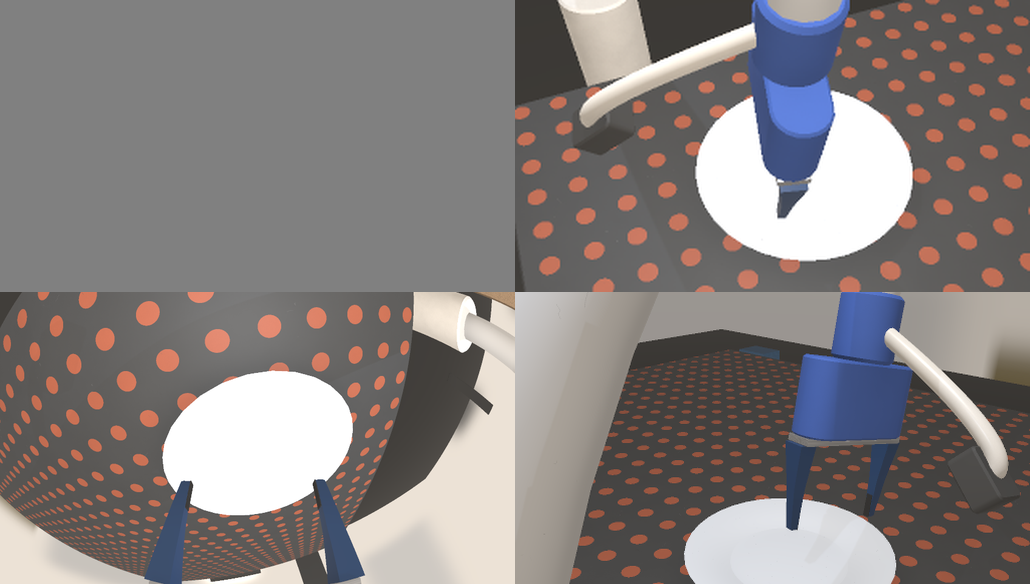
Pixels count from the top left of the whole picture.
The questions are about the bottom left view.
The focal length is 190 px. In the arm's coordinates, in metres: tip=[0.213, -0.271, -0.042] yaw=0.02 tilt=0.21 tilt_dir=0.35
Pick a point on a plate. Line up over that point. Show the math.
Plate: pixel (258, 442)
Going straight down, the gripper lands at: (241, 438)
Offset right in the picture ≈ 0.016 m
Offset up in the picture ≈ -0.007 m
Picture right, in the arm's axes = (cos(yaw), sin(yaw)) = (cos(0.02), sin(0.02)) = (1.000, 0.020)
Picture up, in the arm's axes = (-sin(yaw), cos(yaw)) = (-0.020, 1.000)
Move = offset right · picture right + offset up · picture up = 0.016 · (1.000, 0.020) + (-0.007) · (-0.020, 1.000) = (0.016, -0.007) m
Goal = tip + move = (0.213, -0.271) + (0.016, -0.007) = (0.229, -0.278) m
Length of the move = √(0.016² + (-0.007)²) = 0.017 m
Lined up before moving (within 0.02 m)? 0.017 < 0.02, so yes
